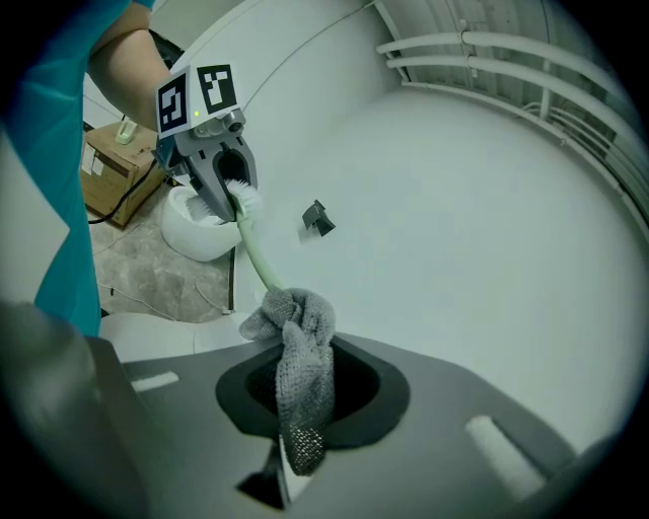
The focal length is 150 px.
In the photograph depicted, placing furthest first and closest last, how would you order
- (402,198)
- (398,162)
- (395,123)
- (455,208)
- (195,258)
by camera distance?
(195,258) > (395,123) > (398,162) > (402,198) > (455,208)

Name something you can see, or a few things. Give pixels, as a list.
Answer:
- handle [258,258]
- grey mesh cloth [303,354]

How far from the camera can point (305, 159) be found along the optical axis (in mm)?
1329

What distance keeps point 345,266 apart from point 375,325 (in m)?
0.289

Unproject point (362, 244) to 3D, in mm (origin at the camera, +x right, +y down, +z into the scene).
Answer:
(184, -50, 684)

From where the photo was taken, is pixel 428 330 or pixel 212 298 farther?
pixel 212 298

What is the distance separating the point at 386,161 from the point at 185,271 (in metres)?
1.606

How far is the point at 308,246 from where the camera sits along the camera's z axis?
2.843 ft

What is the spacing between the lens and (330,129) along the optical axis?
4.255 feet

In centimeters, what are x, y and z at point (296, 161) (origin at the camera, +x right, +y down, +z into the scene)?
(-26.3, -96.7, 141.9)

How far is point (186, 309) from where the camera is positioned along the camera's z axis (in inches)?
32.10

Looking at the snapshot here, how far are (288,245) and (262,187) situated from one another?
1.031 m

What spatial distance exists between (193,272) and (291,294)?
1.355 meters

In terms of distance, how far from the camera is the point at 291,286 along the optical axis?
32.72 inches

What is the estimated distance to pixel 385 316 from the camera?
518 mm

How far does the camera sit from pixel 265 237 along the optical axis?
3.829ft

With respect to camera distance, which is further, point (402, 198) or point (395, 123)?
point (395, 123)

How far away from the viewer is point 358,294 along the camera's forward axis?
0.610 m
